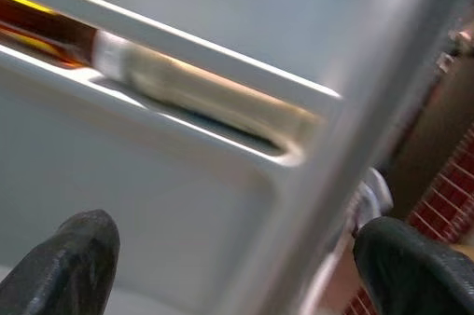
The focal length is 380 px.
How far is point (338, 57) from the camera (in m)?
0.233
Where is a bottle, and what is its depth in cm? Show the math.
Position in the image: (162, 77)
Edge pixels: (107, 76), (121, 38)
Size in the image = sqrt((121 - 107)^2 + (76 - 38)^2) = 40 px
Actual size ≈ 2.7 cm
Depth = focal length * actual size / size in the image = 380 * 2.7 / 40 = 25.6 cm
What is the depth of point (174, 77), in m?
0.236
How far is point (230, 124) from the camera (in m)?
0.244
